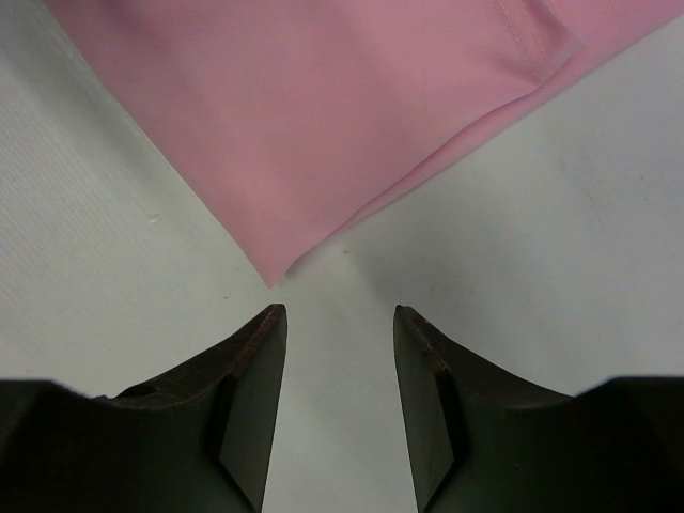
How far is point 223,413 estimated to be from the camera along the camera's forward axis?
7.6 cm

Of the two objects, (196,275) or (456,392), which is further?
(196,275)

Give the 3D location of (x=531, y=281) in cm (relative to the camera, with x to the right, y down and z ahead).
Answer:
(9.9, 1.4, 21.5)

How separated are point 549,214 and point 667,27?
3.50 inches

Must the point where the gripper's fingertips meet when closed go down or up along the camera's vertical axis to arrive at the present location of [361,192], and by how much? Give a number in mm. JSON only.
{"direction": "up", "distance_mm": 51}

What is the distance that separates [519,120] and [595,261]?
8.2 cm

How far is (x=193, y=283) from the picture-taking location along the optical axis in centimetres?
22.4

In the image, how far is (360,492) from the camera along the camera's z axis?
266 mm

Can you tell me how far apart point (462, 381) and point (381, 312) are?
0.15 meters

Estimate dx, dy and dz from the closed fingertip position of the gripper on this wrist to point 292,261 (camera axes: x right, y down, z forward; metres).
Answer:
(-0.024, -0.017, 0.068)

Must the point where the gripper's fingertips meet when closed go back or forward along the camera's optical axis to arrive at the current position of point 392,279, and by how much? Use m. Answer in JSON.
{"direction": "forward", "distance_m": 0.069}

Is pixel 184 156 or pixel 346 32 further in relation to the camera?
pixel 184 156

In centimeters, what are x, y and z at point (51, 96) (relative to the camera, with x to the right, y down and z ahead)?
(-13.4, -7.4, 19.5)

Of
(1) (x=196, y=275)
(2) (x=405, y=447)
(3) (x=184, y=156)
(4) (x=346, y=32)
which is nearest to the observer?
(4) (x=346, y=32)

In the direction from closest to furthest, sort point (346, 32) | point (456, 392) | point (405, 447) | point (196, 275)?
point (456, 392)
point (346, 32)
point (196, 275)
point (405, 447)

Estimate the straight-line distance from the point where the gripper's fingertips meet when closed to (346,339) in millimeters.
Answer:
86

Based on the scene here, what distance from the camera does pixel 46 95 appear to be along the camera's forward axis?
19.5 centimetres

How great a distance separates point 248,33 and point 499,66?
0.11 metres

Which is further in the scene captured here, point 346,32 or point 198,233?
point 198,233

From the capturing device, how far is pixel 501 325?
0.22 metres

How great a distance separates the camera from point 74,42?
0.612 ft

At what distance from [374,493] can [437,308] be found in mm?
134

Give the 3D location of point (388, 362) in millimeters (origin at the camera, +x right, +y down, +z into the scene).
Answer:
(28, 60, 235)

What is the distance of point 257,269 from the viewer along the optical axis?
0.22 metres

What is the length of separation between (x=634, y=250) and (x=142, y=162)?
0.25 metres

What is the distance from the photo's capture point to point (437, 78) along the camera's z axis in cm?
18.6

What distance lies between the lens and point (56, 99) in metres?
0.20
